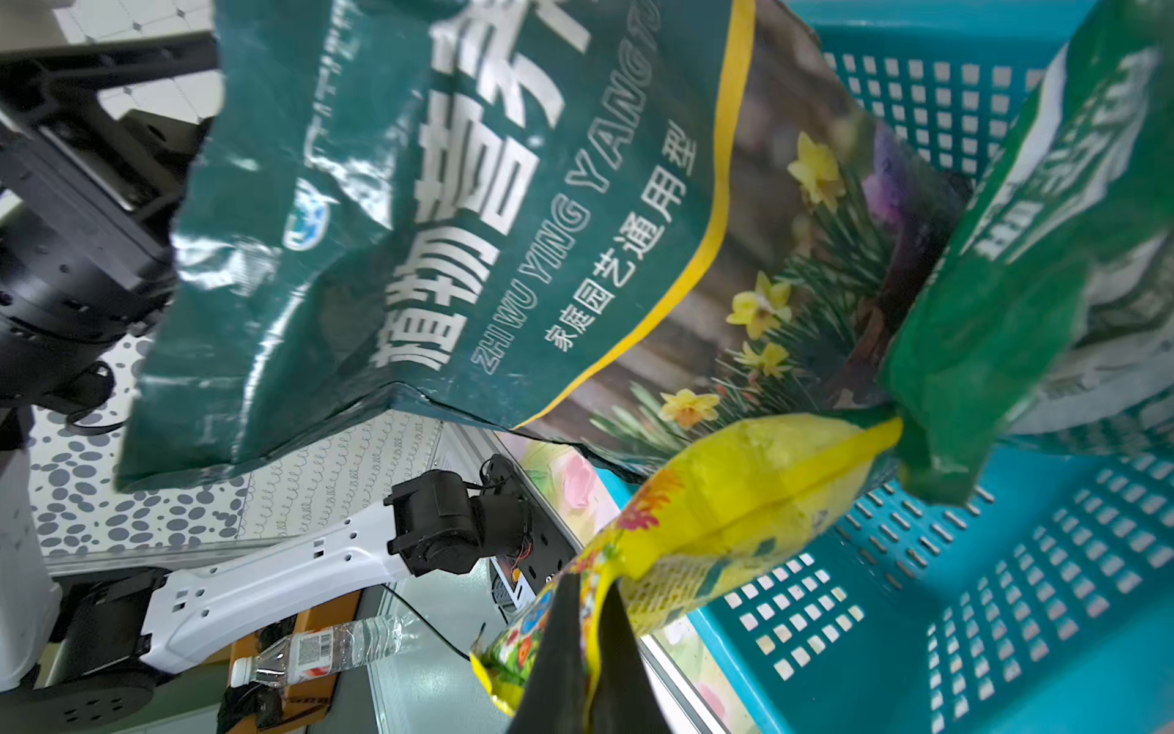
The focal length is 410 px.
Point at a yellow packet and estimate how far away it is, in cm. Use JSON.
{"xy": [740, 500], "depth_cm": 9.3}
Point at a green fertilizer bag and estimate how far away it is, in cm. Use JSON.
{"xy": [581, 222], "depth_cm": 12.4}
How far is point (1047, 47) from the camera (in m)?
0.14
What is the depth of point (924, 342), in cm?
10.6
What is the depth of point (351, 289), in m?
0.12
